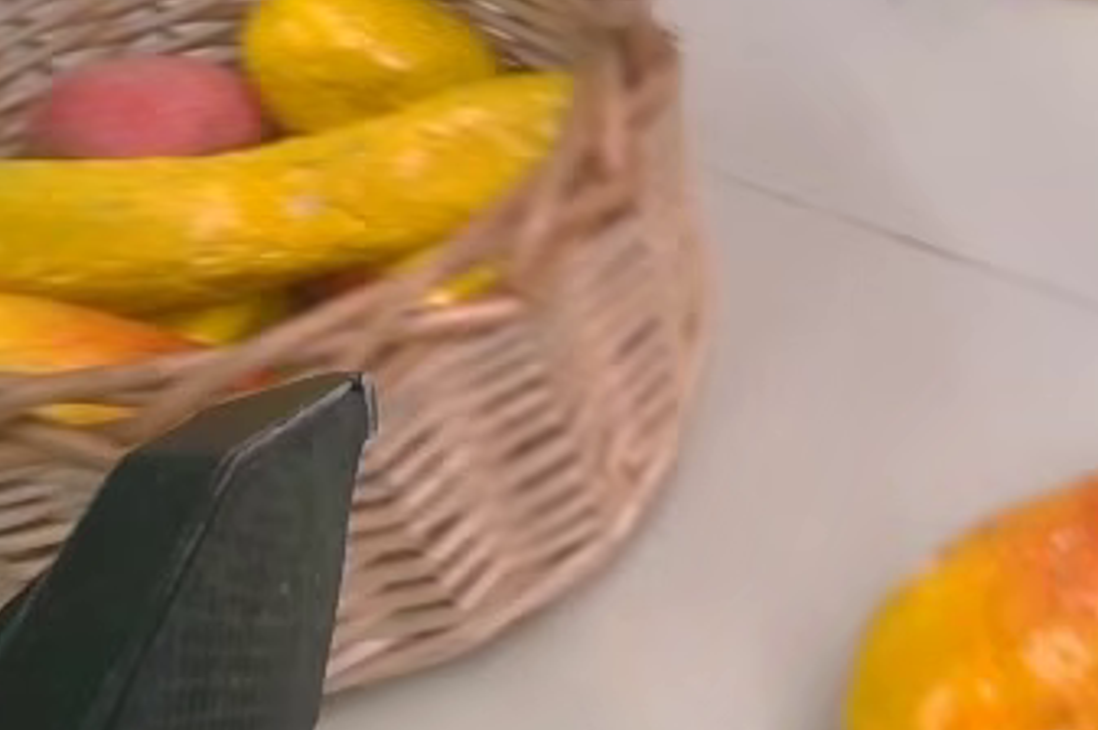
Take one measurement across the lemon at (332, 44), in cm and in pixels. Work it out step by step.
Actual size: about 5.2 cm
Edges: (250, 72), (445, 8)
Size in pixels = sqrt((445 - 250)^2 + (72 - 8)^2) = 205 px
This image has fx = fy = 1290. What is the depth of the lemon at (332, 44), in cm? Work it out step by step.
Distance = focal length * actual size / size in pixels = 1290 * 5.2 / 205 = 32.7 cm
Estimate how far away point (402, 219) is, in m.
0.263
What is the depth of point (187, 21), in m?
0.346
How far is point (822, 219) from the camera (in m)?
0.362
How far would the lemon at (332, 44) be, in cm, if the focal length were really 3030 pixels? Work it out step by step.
Distance = focal length * actual size / size in pixels = 3030 * 5.2 / 205 = 76.9 cm
